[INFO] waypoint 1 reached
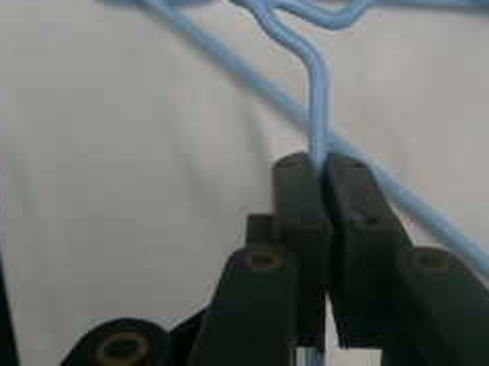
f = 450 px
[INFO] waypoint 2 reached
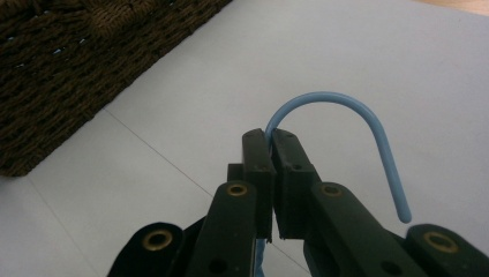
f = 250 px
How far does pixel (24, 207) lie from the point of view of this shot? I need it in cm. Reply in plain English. The distance from the camera to pixel (24, 207) is 21.5 cm.
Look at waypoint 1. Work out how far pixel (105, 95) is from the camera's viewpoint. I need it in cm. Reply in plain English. Relative to the camera, pixel (105, 95) sits at a depth of 15.7 cm.
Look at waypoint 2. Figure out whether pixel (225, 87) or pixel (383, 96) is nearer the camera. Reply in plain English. For pixel (383, 96) versus pixel (225, 87), closer to the camera is pixel (383, 96).
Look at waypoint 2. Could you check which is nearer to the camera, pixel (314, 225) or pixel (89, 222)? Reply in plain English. Looking at pixel (314, 225) and pixel (89, 222), the camera sits closer to pixel (314, 225).
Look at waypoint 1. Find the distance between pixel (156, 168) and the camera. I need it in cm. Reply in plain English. Pixel (156, 168) lies at roughly 15.1 cm from the camera.
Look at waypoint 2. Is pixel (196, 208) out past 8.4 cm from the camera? Yes.
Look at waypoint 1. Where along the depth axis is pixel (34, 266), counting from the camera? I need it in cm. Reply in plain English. Pixel (34, 266) is at a depth of 15.0 cm.
